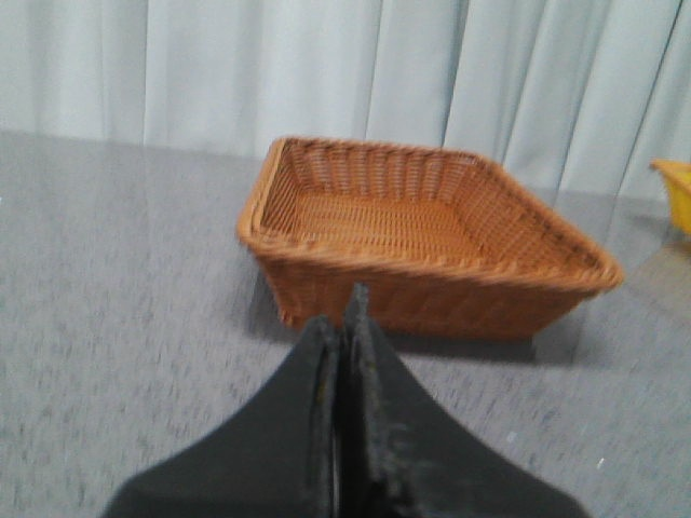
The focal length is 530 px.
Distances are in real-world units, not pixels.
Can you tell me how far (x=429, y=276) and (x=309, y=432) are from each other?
0.777 feet

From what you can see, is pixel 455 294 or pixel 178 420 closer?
pixel 178 420

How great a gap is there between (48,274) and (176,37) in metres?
0.44

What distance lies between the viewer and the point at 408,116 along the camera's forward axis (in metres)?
0.76

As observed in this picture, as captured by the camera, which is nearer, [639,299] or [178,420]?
[178,420]

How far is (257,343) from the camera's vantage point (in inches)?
12.74

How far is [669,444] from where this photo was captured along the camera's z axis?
0.914 feet

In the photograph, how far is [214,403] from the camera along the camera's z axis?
0.27m

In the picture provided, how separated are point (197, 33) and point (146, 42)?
6.8 cm

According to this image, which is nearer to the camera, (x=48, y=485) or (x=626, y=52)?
(x=48, y=485)

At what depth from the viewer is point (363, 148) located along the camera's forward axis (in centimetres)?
59.9

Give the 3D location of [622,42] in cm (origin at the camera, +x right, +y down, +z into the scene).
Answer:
(37.9, -26.4, 73.2)

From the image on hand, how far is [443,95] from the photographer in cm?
75.1

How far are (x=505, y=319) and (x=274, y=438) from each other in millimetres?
291

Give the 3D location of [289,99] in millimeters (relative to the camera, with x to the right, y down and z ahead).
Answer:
(-79, -190, 746)

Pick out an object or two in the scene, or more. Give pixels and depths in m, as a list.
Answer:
- brown wicker basket (324, 271): 0.299 m

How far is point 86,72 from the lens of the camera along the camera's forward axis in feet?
2.36

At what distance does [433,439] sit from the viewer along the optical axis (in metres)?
0.07
